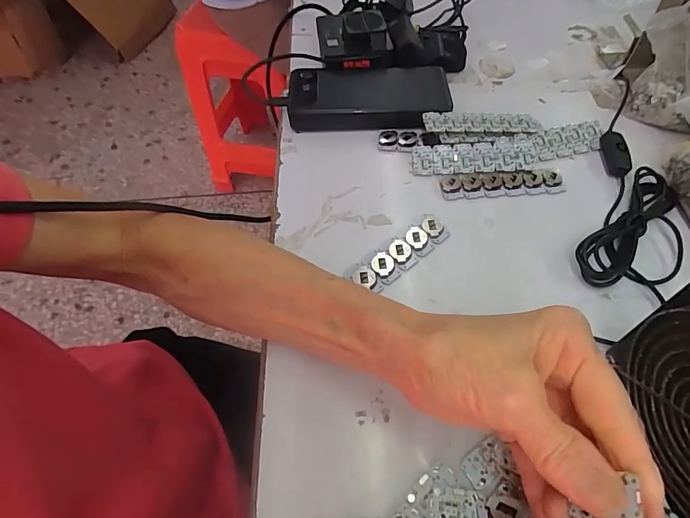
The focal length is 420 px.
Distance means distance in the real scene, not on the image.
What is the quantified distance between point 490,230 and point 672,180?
0.541ft

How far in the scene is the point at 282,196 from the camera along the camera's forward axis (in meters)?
0.361

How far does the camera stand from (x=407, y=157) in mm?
375

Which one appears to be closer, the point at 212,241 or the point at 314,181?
the point at 212,241

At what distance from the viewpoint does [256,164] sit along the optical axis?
1.352 meters

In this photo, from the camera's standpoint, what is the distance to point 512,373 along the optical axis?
0.159 m

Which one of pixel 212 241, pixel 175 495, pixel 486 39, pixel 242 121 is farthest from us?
pixel 242 121

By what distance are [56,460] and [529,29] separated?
63.0 centimetres

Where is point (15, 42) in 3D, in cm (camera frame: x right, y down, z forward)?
(-141.1, -93.6, 195.2)

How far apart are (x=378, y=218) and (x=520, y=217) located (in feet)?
0.388

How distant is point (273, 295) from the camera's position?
0.248 metres

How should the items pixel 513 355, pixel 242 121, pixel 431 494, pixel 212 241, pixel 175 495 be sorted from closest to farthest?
1. pixel 513 355
2. pixel 431 494
3. pixel 212 241
4. pixel 175 495
5. pixel 242 121

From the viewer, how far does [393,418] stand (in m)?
0.251

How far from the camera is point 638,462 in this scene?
14.6 centimetres

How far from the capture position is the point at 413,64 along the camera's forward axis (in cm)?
42.2

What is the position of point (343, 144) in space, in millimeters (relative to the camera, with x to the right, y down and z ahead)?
(0, -109, 399)

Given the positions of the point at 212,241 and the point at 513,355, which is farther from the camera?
the point at 212,241

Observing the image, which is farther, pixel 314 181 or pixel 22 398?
pixel 314 181

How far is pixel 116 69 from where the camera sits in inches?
81.48

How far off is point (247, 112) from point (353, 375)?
4.928 feet

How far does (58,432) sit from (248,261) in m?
0.144

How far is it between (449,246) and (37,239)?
0.256 meters

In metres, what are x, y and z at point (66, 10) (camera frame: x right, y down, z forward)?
(-1.206, -1.086, 1.953)
